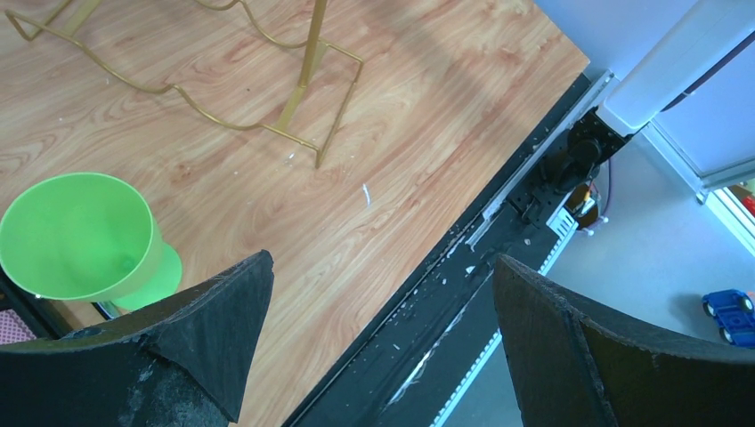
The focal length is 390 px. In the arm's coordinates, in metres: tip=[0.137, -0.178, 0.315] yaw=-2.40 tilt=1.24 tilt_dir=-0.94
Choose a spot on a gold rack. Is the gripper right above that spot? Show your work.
Gold rack: at (310, 62)
Going straight down, the gripper lands at: (294, 317)
Gap right in the picture ≈ -0.015 m (measured parallel to the ground, though from here the point appears right of the landing spot)
Gap up in the picture ≈ 0.266 m
Picture right, in the arm's axes = (cos(yaw), sin(yaw)) = (cos(-2.40), sin(-2.40)) = (-0.737, -0.675)
Picture up, in the arm's axes = (-sin(yaw), cos(yaw)) = (0.675, -0.737)
Move = gap right × picture right + gap up × picture up = -0.015 × (-0.737, -0.675) + 0.266 × (0.675, -0.737) = (0.191, -0.186) m
Goal = tip + move = (0.137, -0.178) + (0.191, -0.186) = (0.328, -0.364) m
Length of the move = √(0.191² + (-0.186)²) = 0.267 m
Lined up (within 0.02 m)? 0.267 ≥ 0.02, so no
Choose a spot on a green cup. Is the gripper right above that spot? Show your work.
Green cup: at (85, 251)
Going straight down, the gripper lands at: (294, 317)
Gap right in the picture ≈ -0.172 m
Gap up in the picture ≈ 0.036 m
Picture right, in the arm's axes = (cos(yaw), sin(yaw)) = (cos(-2.40), sin(-2.40)) = (-0.737, -0.675)
Picture up, in the arm's axes = (-sin(yaw), cos(yaw)) = (0.675, -0.737)
Move = gap right × picture right + gap up × picture up = -0.172 × (-0.737, -0.675) + 0.036 × (0.675, -0.737) = (0.151, 0.090) m
Goal = tip + move = (0.137, -0.178) + (0.151, 0.090) = (0.288, -0.088) m
Length of the move = √(0.151² + 0.090²) = 0.176 m
Lined up (within 0.02 m)? 0.176 ≥ 0.02, so no
